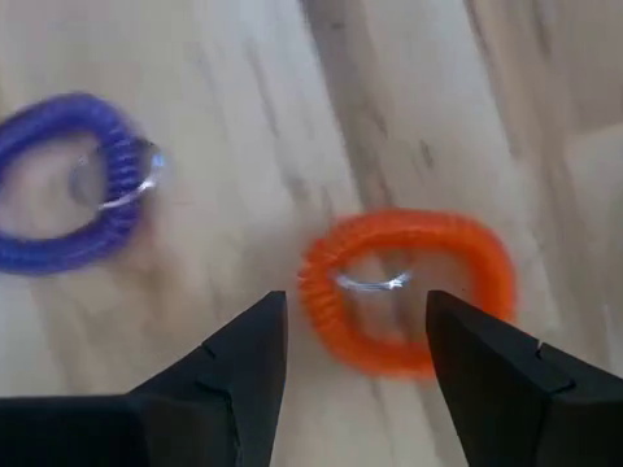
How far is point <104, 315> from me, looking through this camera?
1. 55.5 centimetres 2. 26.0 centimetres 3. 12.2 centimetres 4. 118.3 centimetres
3. 12.2 centimetres
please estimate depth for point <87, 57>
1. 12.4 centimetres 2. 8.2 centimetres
1. 12.4 centimetres
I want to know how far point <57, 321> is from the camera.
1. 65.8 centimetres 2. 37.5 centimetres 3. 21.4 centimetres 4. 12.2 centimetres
4. 12.2 centimetres
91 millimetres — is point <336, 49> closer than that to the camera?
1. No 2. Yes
1. No
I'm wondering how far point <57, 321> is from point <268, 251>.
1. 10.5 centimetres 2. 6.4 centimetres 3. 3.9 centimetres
2. 6.4 centimetres
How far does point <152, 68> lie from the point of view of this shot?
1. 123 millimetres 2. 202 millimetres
1. 123 millimetres
